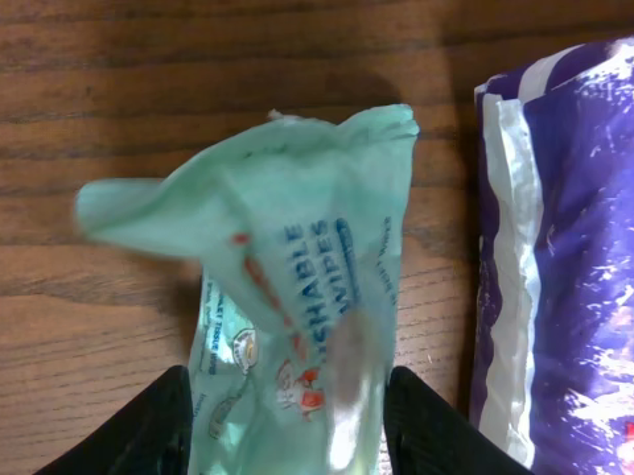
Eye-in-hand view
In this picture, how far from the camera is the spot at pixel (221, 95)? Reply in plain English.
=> Measured from the camera, the spot at pixel (221, 95) is 4.4 in away.
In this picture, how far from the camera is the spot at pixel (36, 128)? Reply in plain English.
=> Measured from the camera, the spot at pixel (36, 128) is 4.2 in away.
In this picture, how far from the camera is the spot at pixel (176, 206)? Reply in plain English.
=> Measured from the camera, the spot at pixel (176, 206) is 4.0 in away.
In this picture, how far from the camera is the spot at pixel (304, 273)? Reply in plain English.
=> Measured from the camera, the spot at pixel (304, 273) is 3.7 in away.
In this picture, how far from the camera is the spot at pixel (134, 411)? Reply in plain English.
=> Measured from the camera, the spot at pixel (134, 411) is 2.7 in away.
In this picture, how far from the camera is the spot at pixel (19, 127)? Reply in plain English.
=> Measured from the camera, the spot at pixel (19, 127) is 4.2 in away.
